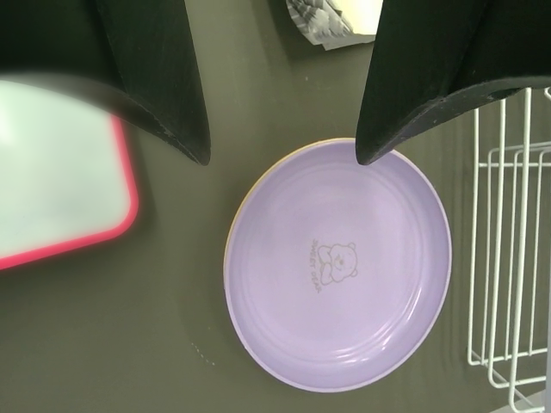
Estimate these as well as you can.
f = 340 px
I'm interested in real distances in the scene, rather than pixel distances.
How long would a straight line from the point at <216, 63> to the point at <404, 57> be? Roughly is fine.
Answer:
8 inches
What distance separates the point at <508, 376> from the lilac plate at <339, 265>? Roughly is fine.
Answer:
9 inches
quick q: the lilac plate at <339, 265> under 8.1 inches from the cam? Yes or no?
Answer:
no
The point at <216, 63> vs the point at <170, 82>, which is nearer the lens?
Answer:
the point at <170, 82>
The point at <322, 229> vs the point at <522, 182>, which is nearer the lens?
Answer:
the point at <322, 229>
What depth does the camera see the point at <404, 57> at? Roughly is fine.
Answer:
4 inches
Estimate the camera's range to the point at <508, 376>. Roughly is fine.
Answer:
14 inches
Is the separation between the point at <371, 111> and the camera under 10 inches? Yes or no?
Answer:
yes
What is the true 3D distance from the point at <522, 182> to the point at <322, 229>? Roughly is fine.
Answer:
9 inches
